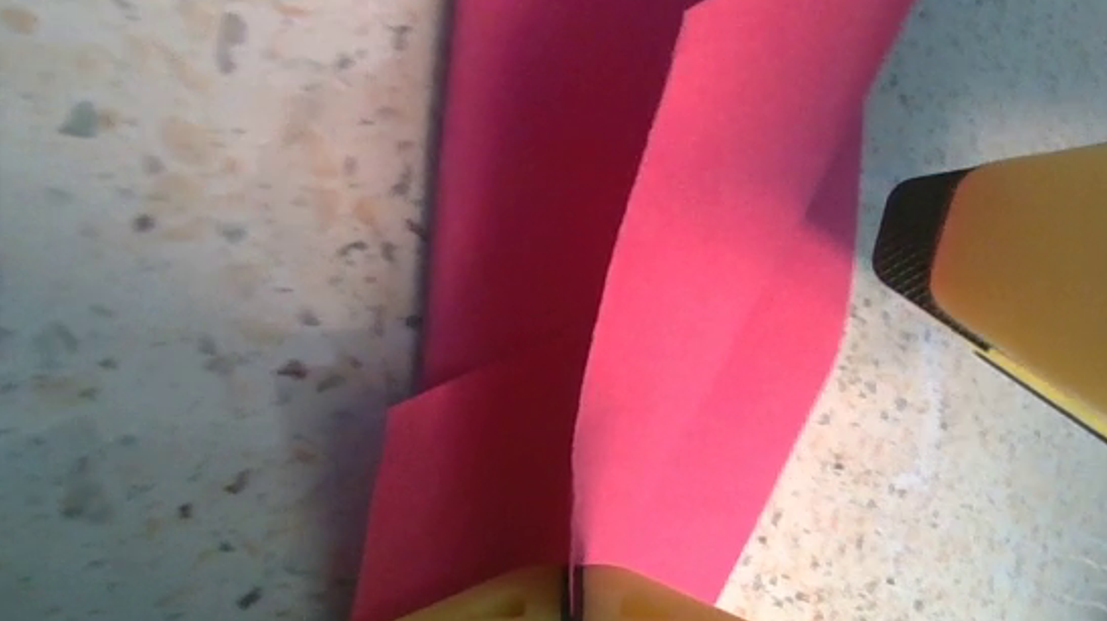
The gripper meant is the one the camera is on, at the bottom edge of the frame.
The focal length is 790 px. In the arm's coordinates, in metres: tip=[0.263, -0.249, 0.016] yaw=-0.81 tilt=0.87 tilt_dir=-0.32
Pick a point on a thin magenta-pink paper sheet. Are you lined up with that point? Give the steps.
Thin magenta-pink paper sheet: pixel (725, 298)
Where the gripper would land if lowered straight down: (532, 587)
Offset right in the image ≈ 0.020 m
Offset up in the image ≈ 0.035 m
Image right, in the arm's axes = (cos(yaw), sin(yaw)) = (cos(-0.81), sin(-0.81)) = (0.689, -0.724)
Image up, in the arm's axes = (-sin(yaw), cos(yaw)) = (0.724, 0.689)
Move = offset right * image right + offset up * image up = 0.020 * (0.689, -0.724) + 0.035 * (0.724, 0.689) = (0.039, 0.010) m
Goal = tip + move = (0.263, -0.249) + (0.039, 0.010) = (0.302, -0.239) m
Distance to move = sqrt(0.039^2 + 0.010^2) = 0.040 m
Lined up (within 0.02 m)? 0.040 >= 0.02, so no
